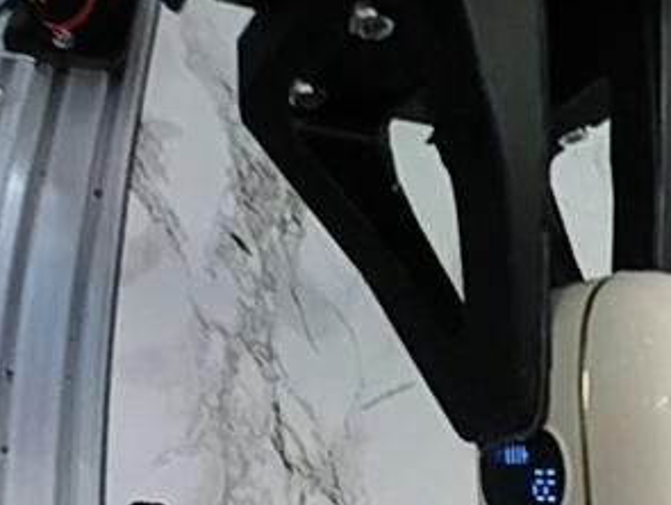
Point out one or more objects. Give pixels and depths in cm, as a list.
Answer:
- case [660, 467]: 8.8 cm

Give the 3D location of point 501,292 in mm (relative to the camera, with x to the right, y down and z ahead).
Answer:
(22, 5, 101)

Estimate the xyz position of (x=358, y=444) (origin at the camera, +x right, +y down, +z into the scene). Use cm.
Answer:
(0.8, 8.3, 33.4)

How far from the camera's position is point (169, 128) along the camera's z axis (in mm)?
386

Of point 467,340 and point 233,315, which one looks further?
point 233,315

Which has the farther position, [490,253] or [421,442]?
[421,442]

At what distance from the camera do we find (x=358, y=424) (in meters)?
0.34

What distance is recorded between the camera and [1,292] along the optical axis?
331 mm

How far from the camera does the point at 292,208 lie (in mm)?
381

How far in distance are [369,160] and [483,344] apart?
42mm

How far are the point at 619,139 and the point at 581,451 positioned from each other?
0.178 ft

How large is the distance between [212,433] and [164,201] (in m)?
0.11

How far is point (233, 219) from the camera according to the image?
370mm

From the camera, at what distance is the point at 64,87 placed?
15.13 inches

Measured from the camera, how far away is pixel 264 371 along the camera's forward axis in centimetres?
34.0

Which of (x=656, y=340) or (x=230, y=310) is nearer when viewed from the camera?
(x=656, y=340)

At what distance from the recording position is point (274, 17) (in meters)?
0.13

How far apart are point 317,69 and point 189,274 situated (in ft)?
0.78
